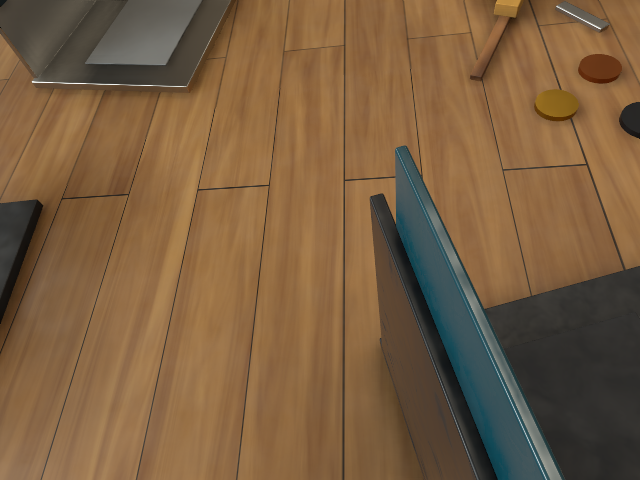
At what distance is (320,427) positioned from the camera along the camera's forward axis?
0.623 m

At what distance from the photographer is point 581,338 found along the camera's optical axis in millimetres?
616

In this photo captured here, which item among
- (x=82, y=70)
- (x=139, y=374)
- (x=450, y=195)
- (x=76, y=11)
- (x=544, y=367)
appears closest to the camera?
(x=544, y=367)

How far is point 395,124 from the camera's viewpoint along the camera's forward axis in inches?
35.27

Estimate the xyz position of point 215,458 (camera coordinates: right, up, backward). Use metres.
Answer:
(-0.131, -0.274, -0.620)

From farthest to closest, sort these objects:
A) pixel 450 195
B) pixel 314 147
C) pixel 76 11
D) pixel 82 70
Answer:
pixel 76 11, pixel 82 70, pixel 314 147, pixel 450 195

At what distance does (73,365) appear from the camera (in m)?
0.718

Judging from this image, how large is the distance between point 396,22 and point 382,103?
253 millimetres

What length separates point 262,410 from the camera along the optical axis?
0.645 metres

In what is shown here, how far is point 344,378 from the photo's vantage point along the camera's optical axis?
65.3 centimetres

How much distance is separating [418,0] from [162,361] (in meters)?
0.919

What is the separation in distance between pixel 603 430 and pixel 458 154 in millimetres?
464

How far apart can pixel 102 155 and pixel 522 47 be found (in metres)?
0.843

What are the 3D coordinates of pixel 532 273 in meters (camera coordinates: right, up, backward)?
(0.301, -0.047, -0.699)

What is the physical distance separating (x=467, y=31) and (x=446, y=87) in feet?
0.573

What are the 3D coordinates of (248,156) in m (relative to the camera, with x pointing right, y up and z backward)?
(-0.131, 0.152, -0.902)

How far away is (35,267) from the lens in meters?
0.827

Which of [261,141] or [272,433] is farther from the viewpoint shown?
[261,141]

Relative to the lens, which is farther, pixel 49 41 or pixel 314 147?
pixel 49 41

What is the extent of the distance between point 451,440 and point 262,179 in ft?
2.055

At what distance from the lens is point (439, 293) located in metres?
0.287

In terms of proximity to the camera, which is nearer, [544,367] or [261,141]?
[544,367]

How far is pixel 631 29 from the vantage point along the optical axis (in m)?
0.949
